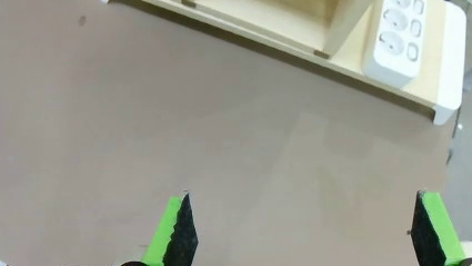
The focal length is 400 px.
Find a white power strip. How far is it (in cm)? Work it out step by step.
Position in the image: (395, 40)
Edge pixels: (371, 24), (423, 34)
Size in the image = √((423 - 371)² + (34 - 24)²) = 53 px
True size ≈ 7.5 cm
Distance from the camera = focal length × true size / size in the image = 400 × 7.5 / 53 = 56.6 cm
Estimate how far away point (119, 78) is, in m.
0.513
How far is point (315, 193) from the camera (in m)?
0.518
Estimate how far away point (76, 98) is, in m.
0.487
